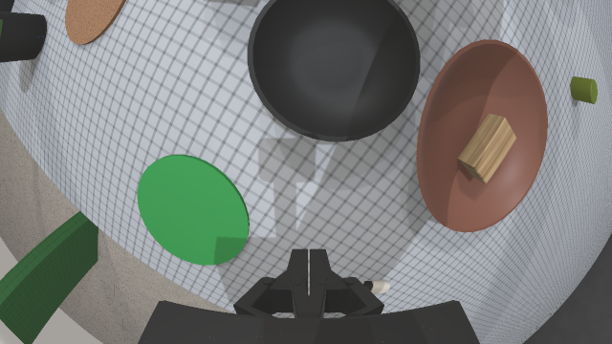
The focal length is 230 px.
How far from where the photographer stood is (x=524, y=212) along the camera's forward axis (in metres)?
0.18

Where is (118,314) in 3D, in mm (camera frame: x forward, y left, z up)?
(1430, 1857, -1413)

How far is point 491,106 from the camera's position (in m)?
0.14

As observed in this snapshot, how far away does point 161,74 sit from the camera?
0.13m

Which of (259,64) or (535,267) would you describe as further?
(535,267)

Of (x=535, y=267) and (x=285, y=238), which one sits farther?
(x=535, y=267)

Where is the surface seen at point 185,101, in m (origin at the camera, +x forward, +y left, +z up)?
(0.139, 0.082, 0.048)

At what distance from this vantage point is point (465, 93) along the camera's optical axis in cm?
13.4

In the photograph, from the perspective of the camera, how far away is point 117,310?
1395 millimetres

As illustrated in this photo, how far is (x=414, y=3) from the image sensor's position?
0.12 meters

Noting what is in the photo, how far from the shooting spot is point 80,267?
908 millimetres

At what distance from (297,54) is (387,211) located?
13.0cm

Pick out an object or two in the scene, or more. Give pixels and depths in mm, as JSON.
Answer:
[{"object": "bowl", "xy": [334, 65], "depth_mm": 130}, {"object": "coaster", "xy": [193, 209], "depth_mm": 163}, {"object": "block", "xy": [488, 147], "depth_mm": 127}, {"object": "plug", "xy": [378, 286], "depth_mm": 188}]

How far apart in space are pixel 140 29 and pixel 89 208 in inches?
7.47

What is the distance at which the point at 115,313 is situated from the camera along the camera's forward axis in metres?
1.43

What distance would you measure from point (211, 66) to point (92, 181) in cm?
16.9

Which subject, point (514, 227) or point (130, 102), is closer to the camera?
point (130, 102)

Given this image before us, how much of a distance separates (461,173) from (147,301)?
2.01 metres
